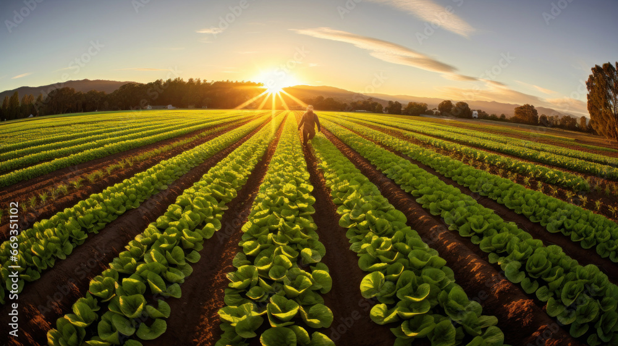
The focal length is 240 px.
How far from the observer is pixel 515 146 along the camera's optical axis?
775 inches

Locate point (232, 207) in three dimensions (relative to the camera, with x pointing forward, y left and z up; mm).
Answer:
(7430, 2322, -1062)

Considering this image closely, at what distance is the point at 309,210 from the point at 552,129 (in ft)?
240

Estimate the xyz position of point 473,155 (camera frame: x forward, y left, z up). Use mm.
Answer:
(14578, -9830, 1051)

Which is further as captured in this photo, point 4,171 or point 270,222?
point 4,171

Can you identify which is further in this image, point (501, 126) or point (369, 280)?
point (501, 126)

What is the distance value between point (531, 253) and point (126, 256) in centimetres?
682

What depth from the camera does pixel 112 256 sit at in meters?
5.05

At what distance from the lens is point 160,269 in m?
3.89

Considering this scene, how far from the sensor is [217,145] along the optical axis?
15.2 m

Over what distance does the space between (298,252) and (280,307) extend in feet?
4.33

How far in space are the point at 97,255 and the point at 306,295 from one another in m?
4.44

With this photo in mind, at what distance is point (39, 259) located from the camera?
4.31m

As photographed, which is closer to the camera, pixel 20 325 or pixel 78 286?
pixel 20 325

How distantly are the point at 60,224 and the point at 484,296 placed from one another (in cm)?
805

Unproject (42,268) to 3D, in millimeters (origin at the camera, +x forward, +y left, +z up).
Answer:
(4262, 4653, -1666)

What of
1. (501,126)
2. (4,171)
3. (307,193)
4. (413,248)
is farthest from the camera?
(501,126)

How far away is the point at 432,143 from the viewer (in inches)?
760

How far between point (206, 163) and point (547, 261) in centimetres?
1224

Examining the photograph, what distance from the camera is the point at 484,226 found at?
4.96m

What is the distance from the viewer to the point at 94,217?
5660 mm

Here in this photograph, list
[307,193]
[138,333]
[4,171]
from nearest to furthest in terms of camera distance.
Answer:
1. [138,333]
2. [307,193]
3. [4,171]

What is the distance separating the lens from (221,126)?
31.7 m
